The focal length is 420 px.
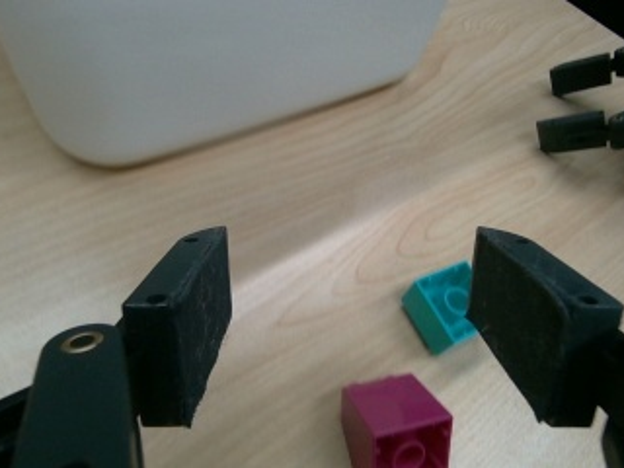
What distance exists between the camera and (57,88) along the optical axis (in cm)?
16.4

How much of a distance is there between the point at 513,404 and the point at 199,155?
0.653ft

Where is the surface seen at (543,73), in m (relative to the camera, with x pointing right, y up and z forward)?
(0.199, 0.139, 0.364)

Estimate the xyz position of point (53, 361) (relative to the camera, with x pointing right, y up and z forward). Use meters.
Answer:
(-0.039, -0.019, 0.062)

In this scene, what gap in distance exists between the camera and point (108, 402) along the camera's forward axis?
55 mm

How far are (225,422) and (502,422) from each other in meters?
0.119

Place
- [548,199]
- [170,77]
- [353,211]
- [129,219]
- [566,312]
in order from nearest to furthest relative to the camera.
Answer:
1. [566,312]
2. [170,77]
3. [129,219]
4. [353,211]
5. [548,199]

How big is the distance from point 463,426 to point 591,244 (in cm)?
15.2

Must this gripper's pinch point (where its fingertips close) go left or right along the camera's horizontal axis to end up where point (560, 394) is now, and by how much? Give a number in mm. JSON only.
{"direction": "right", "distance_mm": 33}

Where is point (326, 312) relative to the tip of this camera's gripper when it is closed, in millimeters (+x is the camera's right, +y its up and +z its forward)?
(-2, -29, 83)

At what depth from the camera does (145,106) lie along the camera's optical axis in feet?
0.604

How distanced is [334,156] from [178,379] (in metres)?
0.199

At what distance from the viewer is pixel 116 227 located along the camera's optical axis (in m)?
0.198

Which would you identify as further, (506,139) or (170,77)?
(506,139)

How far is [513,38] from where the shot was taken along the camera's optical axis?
0.389 meters

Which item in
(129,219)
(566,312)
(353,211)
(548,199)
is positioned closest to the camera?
(566,312)

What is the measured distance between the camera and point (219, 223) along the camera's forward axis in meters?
0.211

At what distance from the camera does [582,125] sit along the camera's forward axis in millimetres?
271

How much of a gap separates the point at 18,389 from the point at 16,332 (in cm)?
2.2

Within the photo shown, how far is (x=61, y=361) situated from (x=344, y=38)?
0.208m

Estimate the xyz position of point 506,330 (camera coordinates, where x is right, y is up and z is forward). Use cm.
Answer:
(3.9, -2.0, 8.6)

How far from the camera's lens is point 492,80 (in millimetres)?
340

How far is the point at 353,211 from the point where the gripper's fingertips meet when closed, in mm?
122

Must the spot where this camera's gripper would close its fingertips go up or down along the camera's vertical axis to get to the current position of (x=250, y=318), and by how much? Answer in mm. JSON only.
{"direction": "down", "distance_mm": 30}

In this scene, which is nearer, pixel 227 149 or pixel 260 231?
pixel 260 231

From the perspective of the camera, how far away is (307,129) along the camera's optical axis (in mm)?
262

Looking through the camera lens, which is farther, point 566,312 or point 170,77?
point 170,77
